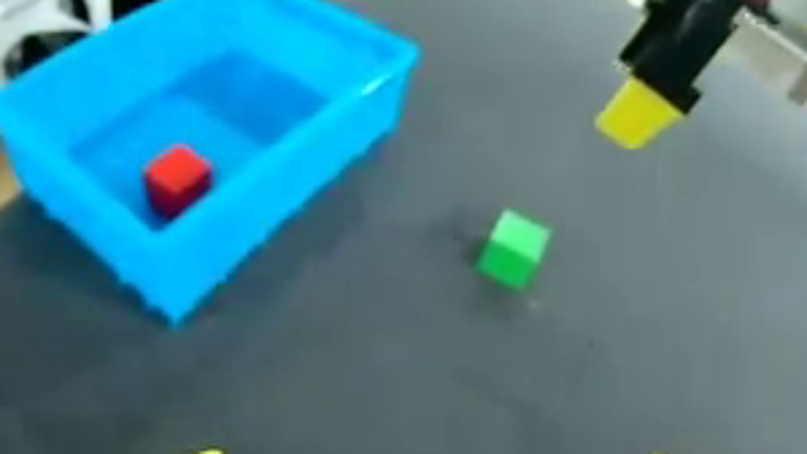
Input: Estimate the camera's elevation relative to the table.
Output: 25.7 cm
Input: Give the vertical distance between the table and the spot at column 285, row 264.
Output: 0.0 cm
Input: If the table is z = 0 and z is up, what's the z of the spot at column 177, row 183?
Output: 3.1 cm
